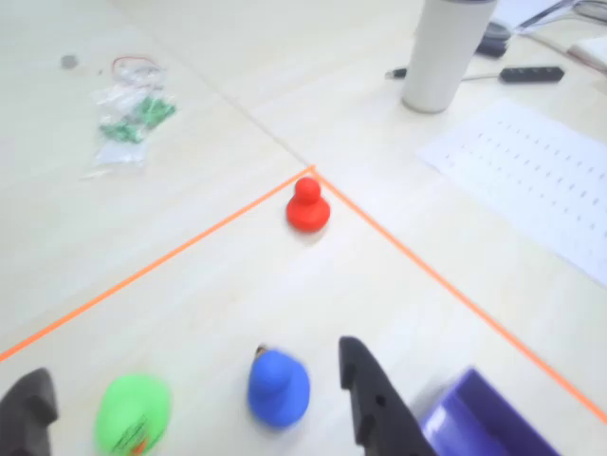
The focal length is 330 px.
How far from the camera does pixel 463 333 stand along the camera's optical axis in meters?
0.277

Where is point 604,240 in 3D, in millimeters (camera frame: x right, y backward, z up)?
(338, -333, 9)

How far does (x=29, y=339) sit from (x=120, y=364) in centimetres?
8.3

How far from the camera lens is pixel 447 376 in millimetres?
257

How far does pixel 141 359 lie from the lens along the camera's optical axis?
0.869 feet

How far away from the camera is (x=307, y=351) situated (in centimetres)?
26.8

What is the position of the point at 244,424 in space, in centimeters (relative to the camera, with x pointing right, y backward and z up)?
(-2.3, -23.6, -12.5)

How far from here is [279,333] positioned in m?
0.277

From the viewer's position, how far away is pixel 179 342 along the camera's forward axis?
0.273 metres

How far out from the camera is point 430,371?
0.848 ft

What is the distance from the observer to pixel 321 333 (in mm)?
277

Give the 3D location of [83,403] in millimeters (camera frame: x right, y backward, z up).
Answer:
(-144, -246, -115)

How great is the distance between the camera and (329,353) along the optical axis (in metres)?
0.268
